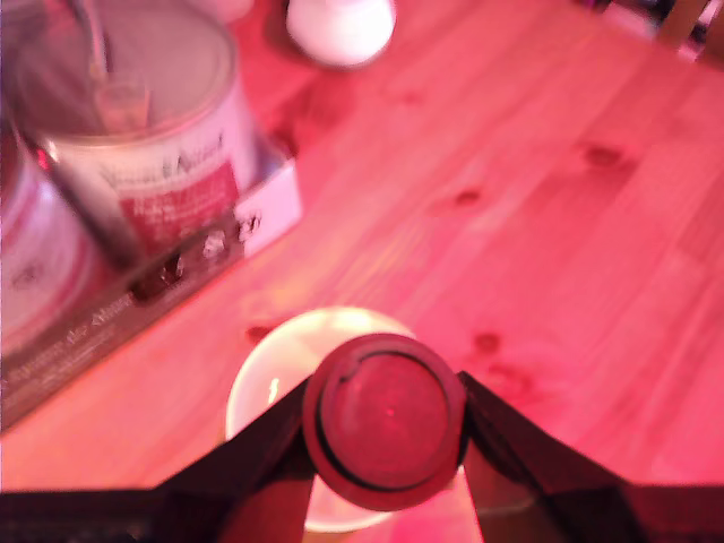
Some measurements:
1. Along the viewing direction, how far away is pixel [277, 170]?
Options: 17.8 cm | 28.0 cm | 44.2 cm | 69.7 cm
28.0 cm
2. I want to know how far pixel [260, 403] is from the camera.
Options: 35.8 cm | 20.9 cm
20.9 cm
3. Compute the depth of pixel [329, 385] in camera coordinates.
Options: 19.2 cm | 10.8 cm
10.8 cm
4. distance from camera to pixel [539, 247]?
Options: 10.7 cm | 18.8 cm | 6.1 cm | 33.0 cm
33.0 cm
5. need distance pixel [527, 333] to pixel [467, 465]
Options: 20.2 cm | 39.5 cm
20.2 cm
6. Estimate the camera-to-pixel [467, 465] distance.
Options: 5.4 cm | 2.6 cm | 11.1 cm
11.1 cm
